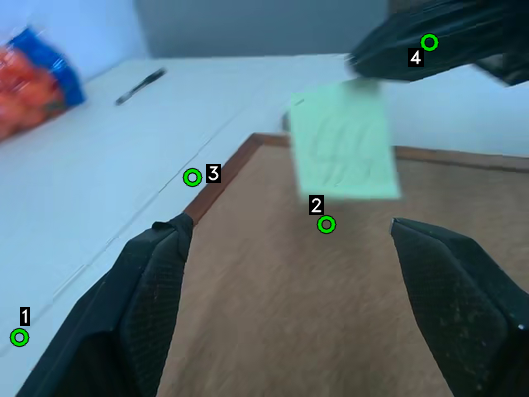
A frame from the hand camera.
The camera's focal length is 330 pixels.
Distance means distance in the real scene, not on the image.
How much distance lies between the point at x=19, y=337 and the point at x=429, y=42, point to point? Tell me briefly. approx 28.2 centimeters
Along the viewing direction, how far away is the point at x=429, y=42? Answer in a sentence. I'd estimate 13.7 centimeters.
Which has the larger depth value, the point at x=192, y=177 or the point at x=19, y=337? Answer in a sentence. The point at x=192, y=177 is deeper.
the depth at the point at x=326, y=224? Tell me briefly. 22.9 centimeters or so.
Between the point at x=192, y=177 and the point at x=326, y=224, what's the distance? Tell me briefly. About 14.9 centimeters.
